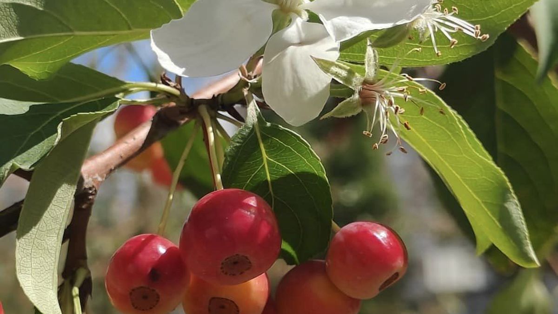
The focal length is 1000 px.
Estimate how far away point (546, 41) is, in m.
0.158
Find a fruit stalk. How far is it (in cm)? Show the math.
Location: (176, 181)
Endpoints: (158, 234), (195, 125)
Size in the image = √((195 − 158)² + (234 − 125)²) = 115 px
True size ≈ 1.9 cm
Distance = focal length × true size / size in the image = 1000 × 1.9 / 115 = 16.5 cm
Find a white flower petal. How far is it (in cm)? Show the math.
Location: (297, 71)
Endpoints: (290, 123), (305, 22)
Size in the image = √((305 − 290)² + (123 − 22)²) = 102 px
True size ≈ 1.5 cm
Distance = focal length × true size / size in the image = 1000 × 1.5 / 102 = 14.7 cm
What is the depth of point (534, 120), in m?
0.216
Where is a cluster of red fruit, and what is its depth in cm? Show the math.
Location: (245, 260)
Endpoints: (109, 267), (406, 263)
Size in the image = √((406 − 109)² + (267 − 263)²) = 297 px
True size ≈ 4.6 cm
Distance = focal length × true size / size in the image = 1000 × 4.6 / 297 = 15.5 cm
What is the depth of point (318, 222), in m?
0.163
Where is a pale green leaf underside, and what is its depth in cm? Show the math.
Location: (468, 175)
Endpoints: (384, 71), (533, 265)
Size in the image = √((533 − 384)² + (265 − 71)²) = 245 px
True size ≈ 4.1 cm
Distance = focal length × true size / size in the image = 1000 × 4.1 / 245 = 16.7 cm
